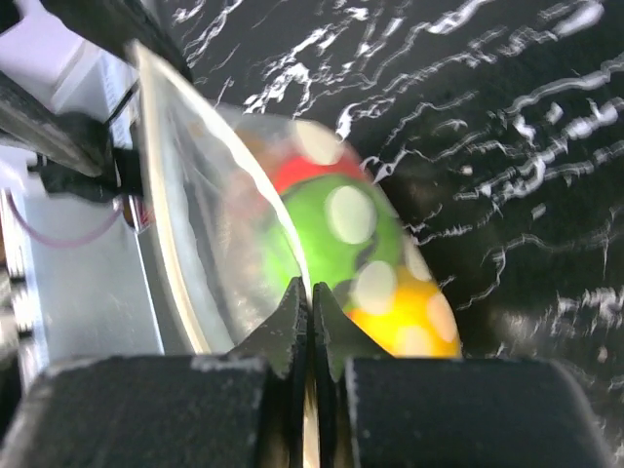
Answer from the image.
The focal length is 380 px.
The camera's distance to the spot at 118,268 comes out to 56.0 cm.
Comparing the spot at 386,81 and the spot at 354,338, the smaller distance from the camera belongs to the spot at 354,338.
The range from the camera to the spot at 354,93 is 35.3 cm.
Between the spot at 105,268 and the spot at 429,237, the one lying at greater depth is the spot at 105,268.
